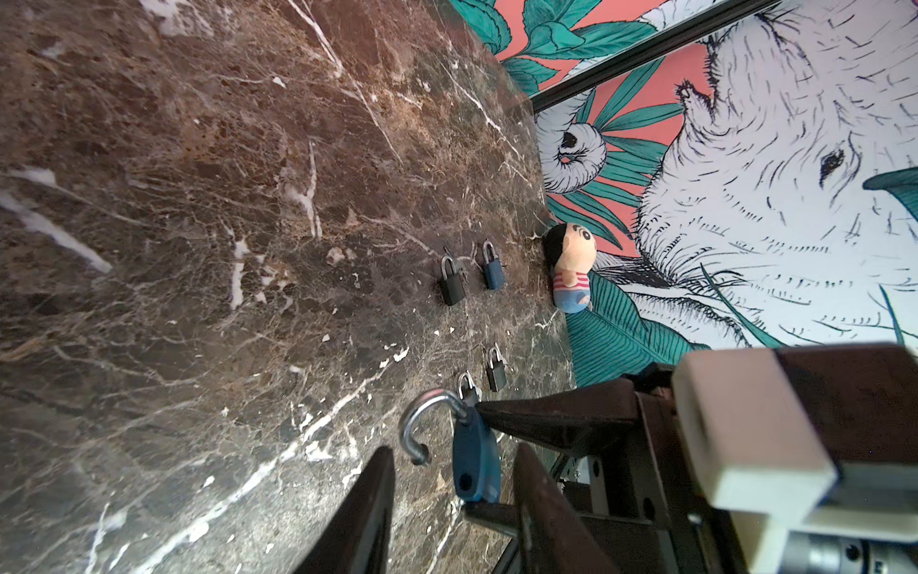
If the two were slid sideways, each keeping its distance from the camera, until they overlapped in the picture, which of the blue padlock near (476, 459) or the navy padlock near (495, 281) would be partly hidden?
The navy padlock
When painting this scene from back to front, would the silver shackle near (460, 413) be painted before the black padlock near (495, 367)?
No
